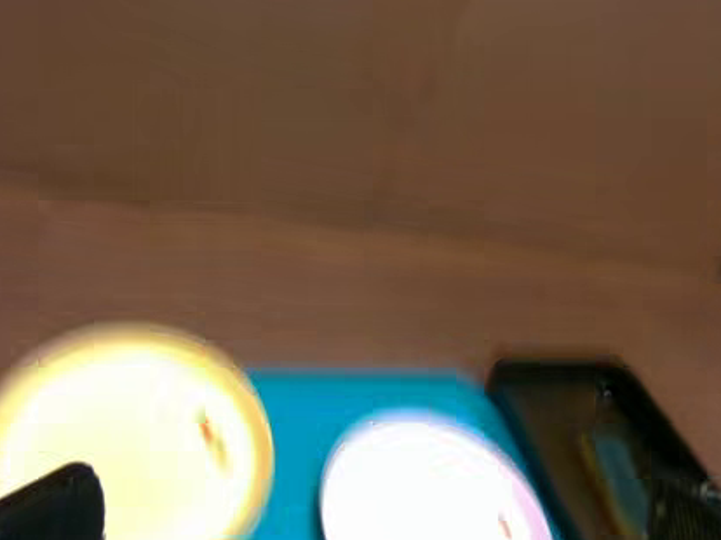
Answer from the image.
In the gripper frame, the vertical correction needed to align with the white plate located at (436, 532) is 28.0 centimetres down.
In the gripper's forward direction, the gap from the tips to the white plate located at (436, 532) measures 23.5 centimetres.
The left-right offset of the white plate located at (436, 532) with respect to the end effector is 4.6 centimetres to the right.
